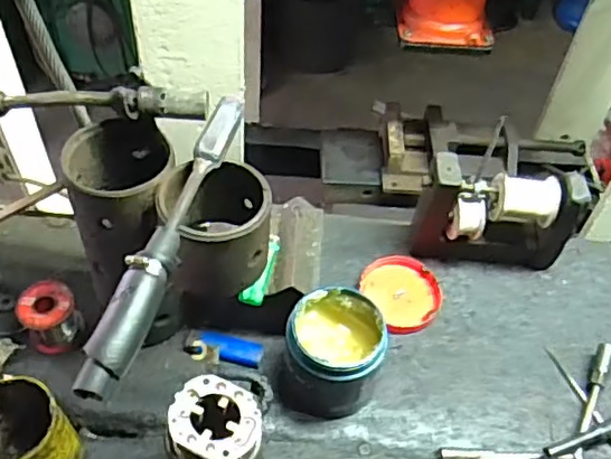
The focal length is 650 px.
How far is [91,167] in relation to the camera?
1.878 ft

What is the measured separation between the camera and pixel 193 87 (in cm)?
82.7

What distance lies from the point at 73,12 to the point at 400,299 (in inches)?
71.77

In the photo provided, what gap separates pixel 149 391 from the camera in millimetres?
653

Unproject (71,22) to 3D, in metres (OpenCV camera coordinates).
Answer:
(-0.782, -0.689, 2.177)

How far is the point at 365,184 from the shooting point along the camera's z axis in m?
1.088

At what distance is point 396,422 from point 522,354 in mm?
166

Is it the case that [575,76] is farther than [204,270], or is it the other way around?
[575,76]

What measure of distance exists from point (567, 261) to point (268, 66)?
76.54 inches

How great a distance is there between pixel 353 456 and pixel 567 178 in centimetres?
35.8

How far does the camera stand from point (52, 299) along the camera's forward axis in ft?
2.140

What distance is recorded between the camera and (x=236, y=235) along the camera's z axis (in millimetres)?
492

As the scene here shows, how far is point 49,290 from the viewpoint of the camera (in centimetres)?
66.1

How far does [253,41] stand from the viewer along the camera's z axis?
115.8 cm

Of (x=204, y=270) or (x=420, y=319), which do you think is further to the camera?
(x=420, y=319)

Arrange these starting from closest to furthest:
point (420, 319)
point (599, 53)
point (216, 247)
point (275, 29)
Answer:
point (216, 247) → point (420, 319) → point (599, 53) → point (275, 29)

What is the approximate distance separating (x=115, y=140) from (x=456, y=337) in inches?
16.25

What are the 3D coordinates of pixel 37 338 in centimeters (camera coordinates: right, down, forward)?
(-27.8, 11.3, 67.7)

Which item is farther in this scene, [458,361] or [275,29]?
[275,29]

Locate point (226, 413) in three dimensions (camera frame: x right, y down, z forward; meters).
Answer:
(-0.063, 0.147, 0.519)

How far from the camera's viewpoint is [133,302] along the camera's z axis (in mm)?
427

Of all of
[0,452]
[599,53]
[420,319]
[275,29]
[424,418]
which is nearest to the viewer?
[0,452]

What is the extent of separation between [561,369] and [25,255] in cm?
61.3
